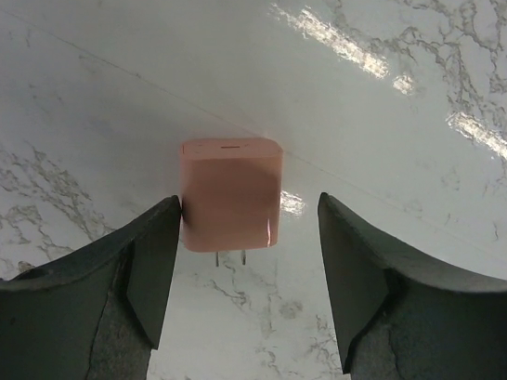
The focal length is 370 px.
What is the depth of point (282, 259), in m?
0.191
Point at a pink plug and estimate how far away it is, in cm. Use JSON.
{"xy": [230, 193], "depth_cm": 14.6}
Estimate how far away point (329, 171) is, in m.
0.180
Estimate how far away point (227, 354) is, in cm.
20.5
